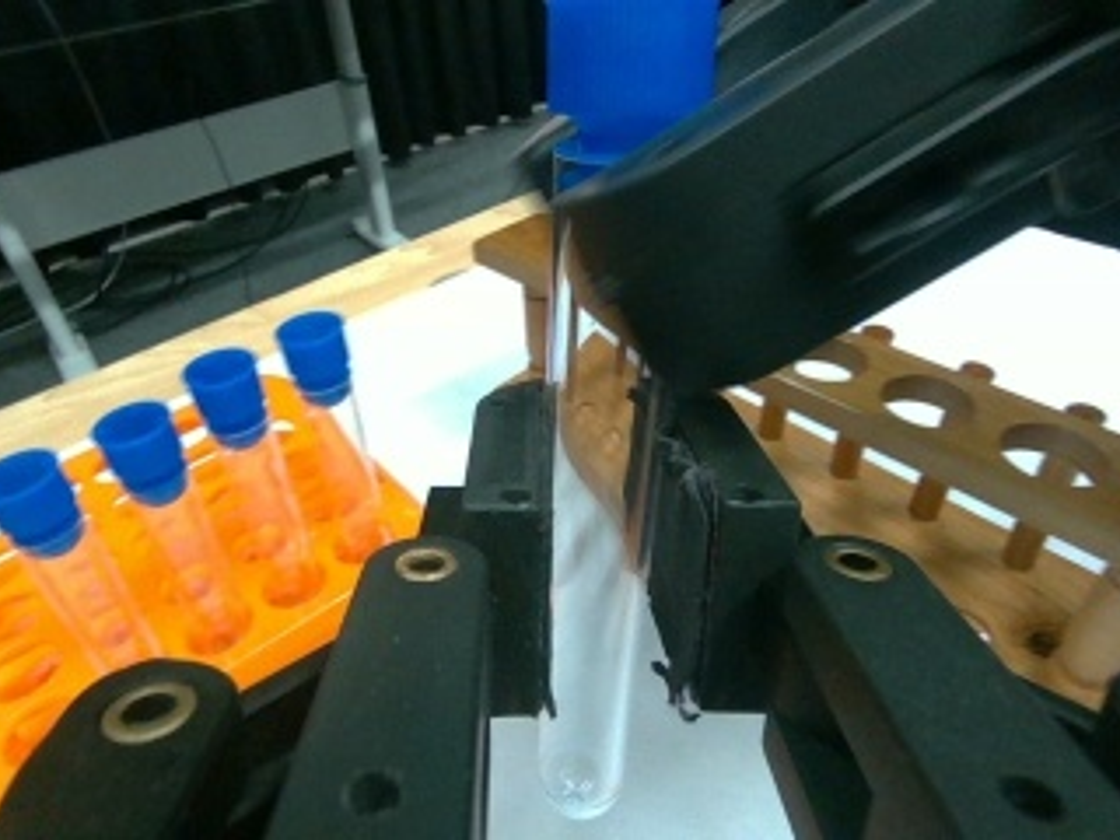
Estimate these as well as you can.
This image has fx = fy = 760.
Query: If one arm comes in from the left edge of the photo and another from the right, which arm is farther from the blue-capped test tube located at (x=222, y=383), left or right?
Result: right
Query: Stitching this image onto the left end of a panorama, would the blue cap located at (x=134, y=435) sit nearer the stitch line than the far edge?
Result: no
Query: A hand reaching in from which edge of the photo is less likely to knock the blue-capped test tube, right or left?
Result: right
